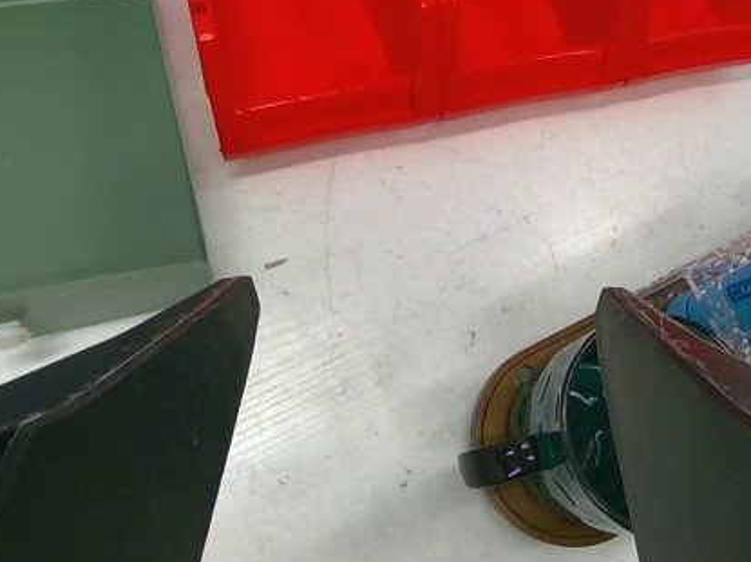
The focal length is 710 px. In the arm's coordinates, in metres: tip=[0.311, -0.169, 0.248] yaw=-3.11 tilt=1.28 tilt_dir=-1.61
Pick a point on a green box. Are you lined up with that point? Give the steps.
Green box: at (35, 205)
Going straight down, the gripper lands at: (334, 420)
Error right in the image ≈ -0.159 m
Error up in the image ≈ 0.099 m
Image right, in the arm's axes = (cos(yaw), sin(yaw)) = (cos(-3.11), sin(-3.11)) = (-1.000, -0.032)
Image up, in the arm's axes = (-sin(yaw), cos(yaw)) = (0.032, -1.000)
Move = error right × image right + error up × image up = -0.159 × (-1.000, -0.032) + 0.099 × (0.032, -1.000) = (0.162, -0.094) m
Goal = tip + move = (0.311, -0.169) + (0.162, -0.094) = (0.473, -0.263) m
Length of the move = √(0.162² + (-0.094)²) = 0.187 m
Lined up (within 0.02 m)? 0.187 ≥ 0.02, so no
